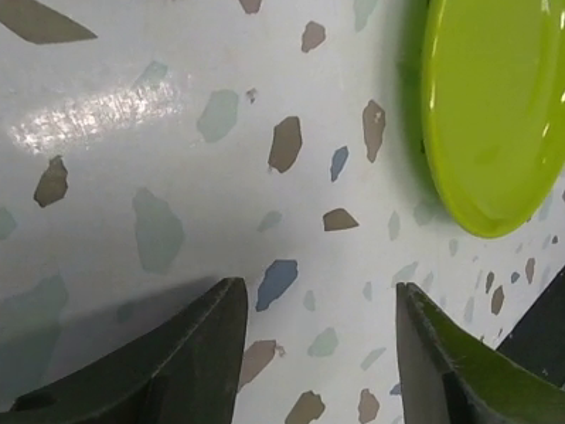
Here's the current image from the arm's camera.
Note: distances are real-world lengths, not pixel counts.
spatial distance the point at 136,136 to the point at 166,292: 4.1 centimeters
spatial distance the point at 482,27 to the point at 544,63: 6.0 centimeters
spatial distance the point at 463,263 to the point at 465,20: 11.2 centimeters
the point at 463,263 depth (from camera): 25.3 centimeters
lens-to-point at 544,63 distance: 24.6 centimeters
